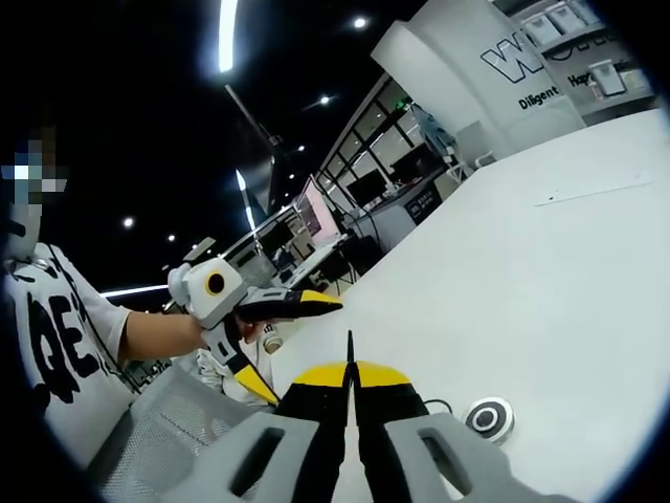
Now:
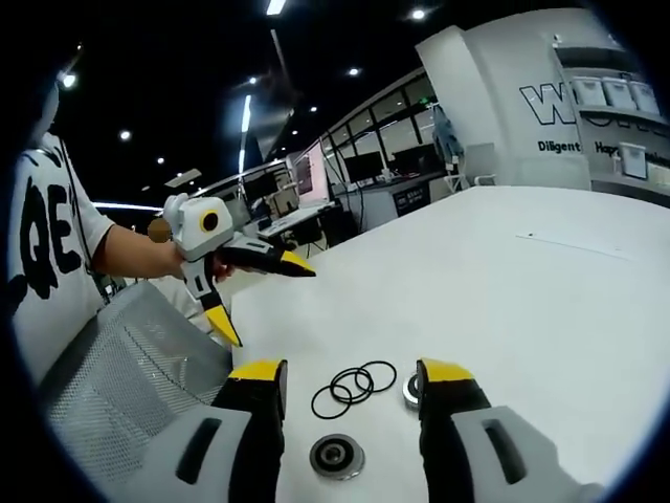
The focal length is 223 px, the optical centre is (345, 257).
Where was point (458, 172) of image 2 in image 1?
[457, 161]
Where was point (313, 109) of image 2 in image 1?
[301, 148]
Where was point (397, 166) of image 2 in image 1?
[398, 176]
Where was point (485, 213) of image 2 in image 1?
[496, 193]
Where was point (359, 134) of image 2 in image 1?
[353, 158]
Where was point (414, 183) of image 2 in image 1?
[420, 188]
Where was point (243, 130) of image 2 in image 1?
[241, 189]
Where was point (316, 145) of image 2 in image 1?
[309, 183]
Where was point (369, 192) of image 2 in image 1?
[380, 211]
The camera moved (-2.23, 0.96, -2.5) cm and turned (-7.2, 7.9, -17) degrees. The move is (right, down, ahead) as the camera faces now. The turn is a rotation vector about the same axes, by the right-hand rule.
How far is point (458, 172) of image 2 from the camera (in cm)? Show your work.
Match in image 1: (457, 161)
Lens distortion: too large to triangulate
Estimated depth ≈ 210.1 cm
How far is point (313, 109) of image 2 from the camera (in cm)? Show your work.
Match in image 1: (301, 148)
Lens distortion: too large to triangulate
Estimated depth ≈ 341.3 cm
